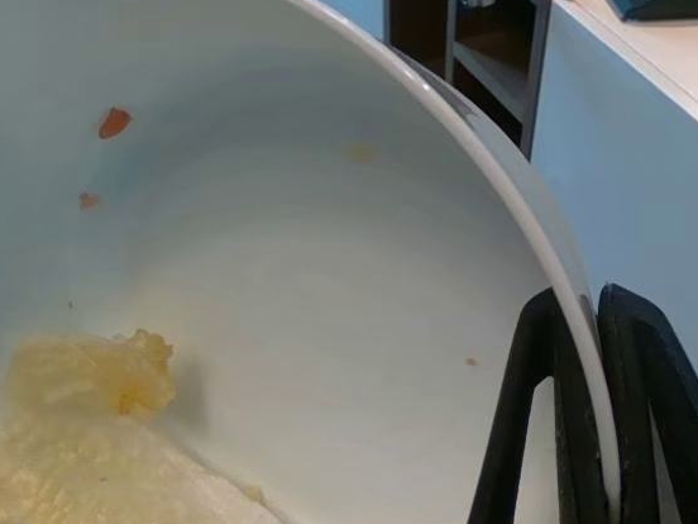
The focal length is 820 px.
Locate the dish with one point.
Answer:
(132, 298)

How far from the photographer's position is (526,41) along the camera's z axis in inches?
39.88

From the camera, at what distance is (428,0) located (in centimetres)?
118.7

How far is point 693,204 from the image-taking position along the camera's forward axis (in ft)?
2.243

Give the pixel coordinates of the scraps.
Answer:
(96, 499)

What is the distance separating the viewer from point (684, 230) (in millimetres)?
706
